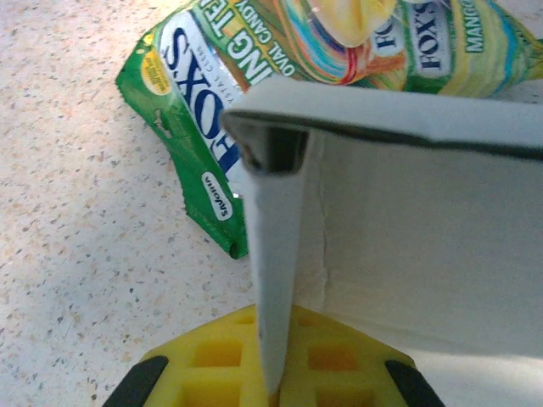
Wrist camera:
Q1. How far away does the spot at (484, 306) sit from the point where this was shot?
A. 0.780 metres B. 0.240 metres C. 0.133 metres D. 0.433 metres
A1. C. 0.133 metres

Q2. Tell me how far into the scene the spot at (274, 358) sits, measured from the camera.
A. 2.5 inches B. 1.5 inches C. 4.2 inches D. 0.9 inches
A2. A. 2.5 inches

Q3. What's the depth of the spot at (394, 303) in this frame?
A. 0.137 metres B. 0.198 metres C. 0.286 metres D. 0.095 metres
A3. A. 0.137 metres

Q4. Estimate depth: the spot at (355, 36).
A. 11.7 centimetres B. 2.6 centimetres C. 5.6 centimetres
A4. A. 11.7 centimetres

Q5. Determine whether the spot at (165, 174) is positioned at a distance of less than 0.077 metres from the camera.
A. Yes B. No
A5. B. No

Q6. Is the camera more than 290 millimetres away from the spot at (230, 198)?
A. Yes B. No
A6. B. No

